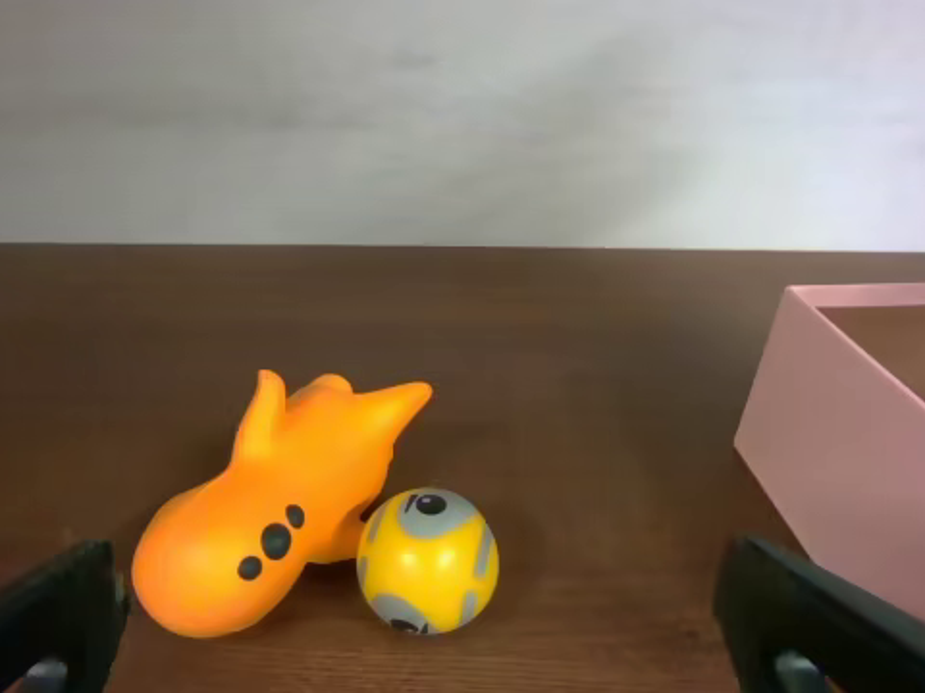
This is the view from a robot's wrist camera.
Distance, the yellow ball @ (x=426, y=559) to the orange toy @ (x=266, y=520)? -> 0.066 metres
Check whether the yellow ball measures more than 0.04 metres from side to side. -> Yep
